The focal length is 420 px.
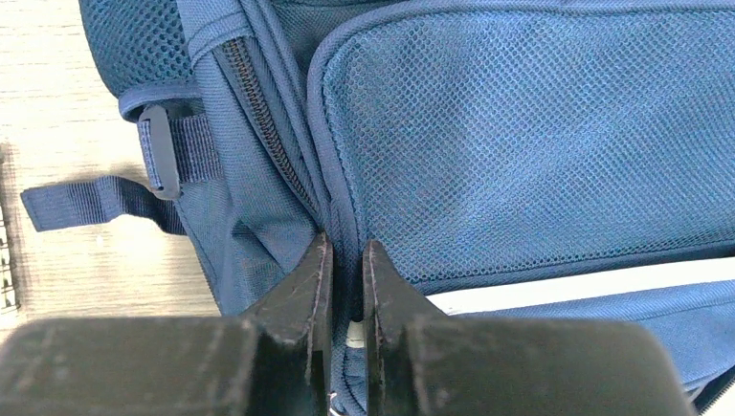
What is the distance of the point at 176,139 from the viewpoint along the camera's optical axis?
0.547 feet

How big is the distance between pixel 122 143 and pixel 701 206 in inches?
11.71

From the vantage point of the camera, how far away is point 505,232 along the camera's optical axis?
16.8cm

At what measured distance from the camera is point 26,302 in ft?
0.812

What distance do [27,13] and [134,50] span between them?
0.118 meters

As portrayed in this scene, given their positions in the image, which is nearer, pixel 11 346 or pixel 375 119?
pixel 11 346

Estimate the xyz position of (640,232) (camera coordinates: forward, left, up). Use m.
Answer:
(0.184, -0.121, -0.011)

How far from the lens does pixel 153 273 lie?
0.252 metres

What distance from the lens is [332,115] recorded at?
134mm

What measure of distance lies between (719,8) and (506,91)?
97 millimetres

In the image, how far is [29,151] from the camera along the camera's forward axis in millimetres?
230

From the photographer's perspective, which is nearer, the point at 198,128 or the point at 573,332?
the point at 573,332

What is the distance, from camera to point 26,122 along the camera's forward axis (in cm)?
22.7

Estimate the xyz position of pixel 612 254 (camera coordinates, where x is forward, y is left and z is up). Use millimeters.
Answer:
(184, -108, -21)

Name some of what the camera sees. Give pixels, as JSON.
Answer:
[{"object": "mesh panel", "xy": [545, 134]}]

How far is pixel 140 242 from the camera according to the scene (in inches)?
9.75

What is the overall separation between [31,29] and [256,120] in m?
0.177

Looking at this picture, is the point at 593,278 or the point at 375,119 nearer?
the point at 375,119
